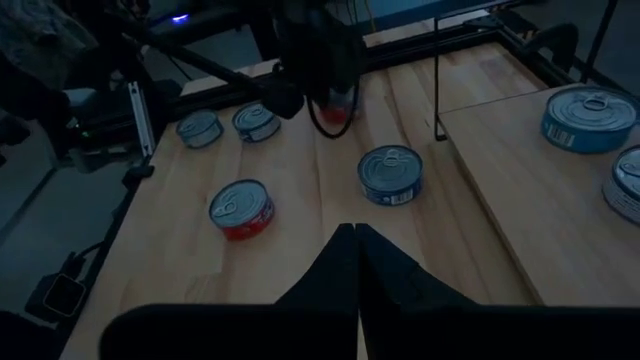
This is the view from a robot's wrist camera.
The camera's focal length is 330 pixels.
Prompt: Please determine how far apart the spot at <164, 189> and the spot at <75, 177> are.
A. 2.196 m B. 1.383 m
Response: A

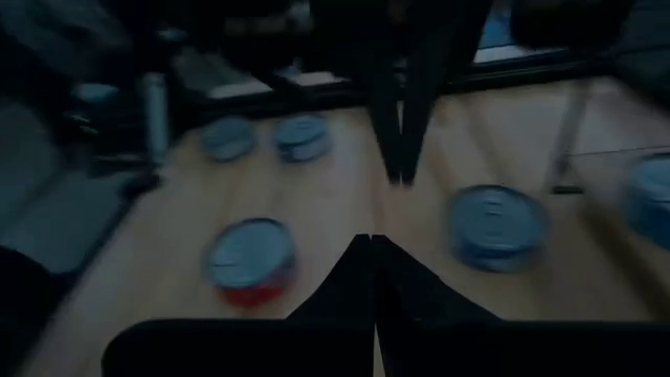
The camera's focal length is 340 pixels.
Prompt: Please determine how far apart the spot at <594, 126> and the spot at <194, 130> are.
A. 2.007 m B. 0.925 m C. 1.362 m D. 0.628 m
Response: D

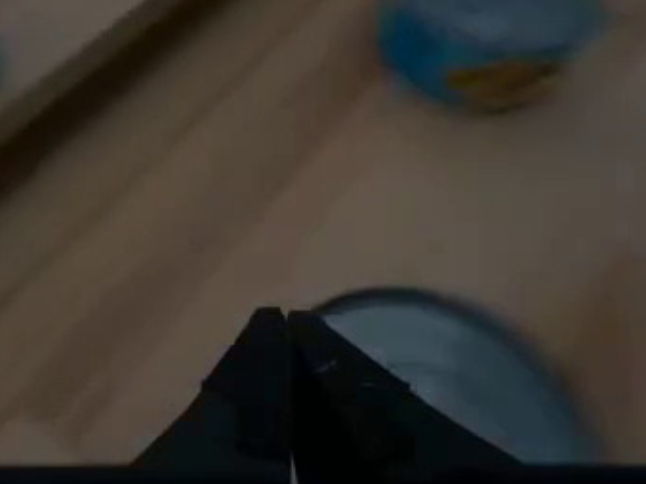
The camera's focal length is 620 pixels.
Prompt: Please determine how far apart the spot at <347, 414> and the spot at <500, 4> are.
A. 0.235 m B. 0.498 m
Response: A

